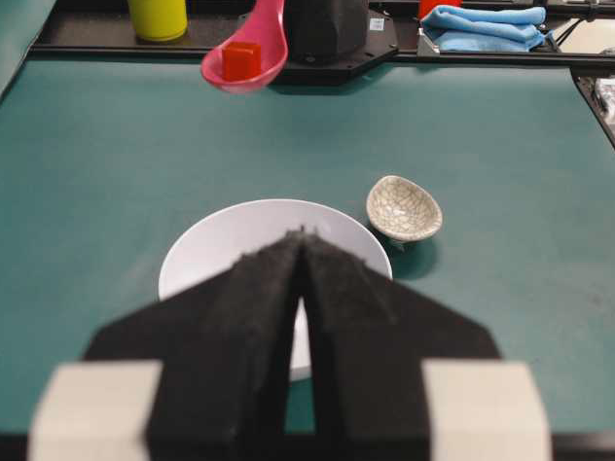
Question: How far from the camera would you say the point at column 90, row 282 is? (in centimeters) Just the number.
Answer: 44.5

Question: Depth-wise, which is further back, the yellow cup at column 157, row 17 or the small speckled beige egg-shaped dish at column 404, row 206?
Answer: yellow cup

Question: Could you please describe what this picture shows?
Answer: A dark gripper reaches over a green tabletop with a white plate, a small crackle-patterned bowl and a pink ladle holding a red block, while a yellow container, a folded blue cloth and a black robot base sit at the far edge.

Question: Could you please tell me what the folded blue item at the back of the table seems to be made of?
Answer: Soft fabric

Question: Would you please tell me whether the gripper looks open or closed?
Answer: It looks closed

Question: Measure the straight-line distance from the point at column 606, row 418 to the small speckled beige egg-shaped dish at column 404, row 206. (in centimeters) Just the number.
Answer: 20.6

